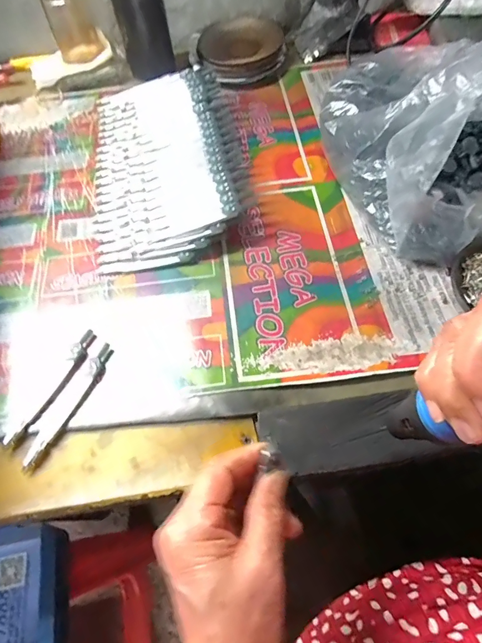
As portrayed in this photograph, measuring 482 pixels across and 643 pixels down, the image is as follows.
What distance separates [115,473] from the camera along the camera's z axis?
28.9 cm

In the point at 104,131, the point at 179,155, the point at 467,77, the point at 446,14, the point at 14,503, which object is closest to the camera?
the point at 14,503

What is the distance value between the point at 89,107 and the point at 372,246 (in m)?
0.423

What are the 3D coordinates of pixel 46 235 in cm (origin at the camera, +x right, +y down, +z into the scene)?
(-20.6, -9.2, 41.2)

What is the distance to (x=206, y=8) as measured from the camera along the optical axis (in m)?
0.560

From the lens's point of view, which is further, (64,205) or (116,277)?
(64,205)

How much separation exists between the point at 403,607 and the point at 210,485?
0.662 feet

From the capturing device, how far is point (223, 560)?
0.198 meters

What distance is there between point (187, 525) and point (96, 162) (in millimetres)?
421

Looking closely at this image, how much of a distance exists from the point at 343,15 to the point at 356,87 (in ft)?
0.582

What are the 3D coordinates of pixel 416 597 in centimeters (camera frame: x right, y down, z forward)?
(13.3, 21.0, 29.5)

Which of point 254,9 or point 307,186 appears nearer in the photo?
point 307,186

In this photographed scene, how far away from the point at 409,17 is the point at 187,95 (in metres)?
0.375

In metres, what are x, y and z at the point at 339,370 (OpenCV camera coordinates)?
(0.080, 0.040, 0.318)

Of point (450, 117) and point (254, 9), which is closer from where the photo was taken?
point (450, 117)

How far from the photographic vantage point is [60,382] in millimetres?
321

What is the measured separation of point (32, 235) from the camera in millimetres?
411

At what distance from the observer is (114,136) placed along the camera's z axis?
47.8 centimetres

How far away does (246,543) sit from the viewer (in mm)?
209

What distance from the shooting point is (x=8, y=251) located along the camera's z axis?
0.402 m

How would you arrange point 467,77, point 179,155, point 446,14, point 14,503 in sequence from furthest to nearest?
1. point 446,14
2. point 179,155
3. point 467,77
4. point 14,503

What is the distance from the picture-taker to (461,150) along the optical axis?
1.366 ft

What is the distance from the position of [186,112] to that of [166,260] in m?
0.197
